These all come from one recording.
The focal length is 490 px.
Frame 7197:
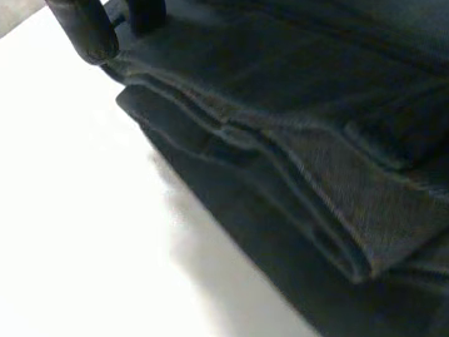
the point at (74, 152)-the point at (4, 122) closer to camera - the point at (74, 152)
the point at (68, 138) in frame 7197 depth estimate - 307 millimetres
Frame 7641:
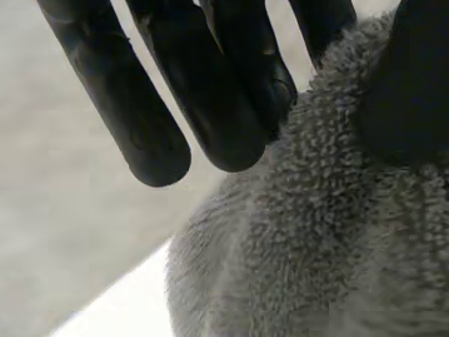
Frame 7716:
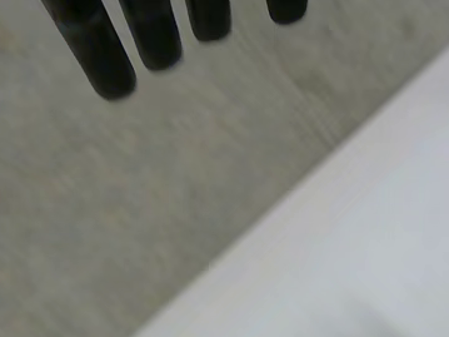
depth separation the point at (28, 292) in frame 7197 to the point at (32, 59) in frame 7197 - 268 millimetres
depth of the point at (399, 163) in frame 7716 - 561 millimetres
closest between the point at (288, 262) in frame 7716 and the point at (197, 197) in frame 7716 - the point at (288, 262) in frame 7716
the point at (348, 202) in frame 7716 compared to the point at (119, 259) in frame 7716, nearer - the point at (348, 202) in frame 7716
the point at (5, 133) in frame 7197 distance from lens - 367 millimetres
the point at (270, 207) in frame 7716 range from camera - 739 millimetres
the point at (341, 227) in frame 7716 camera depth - 539 millimetres
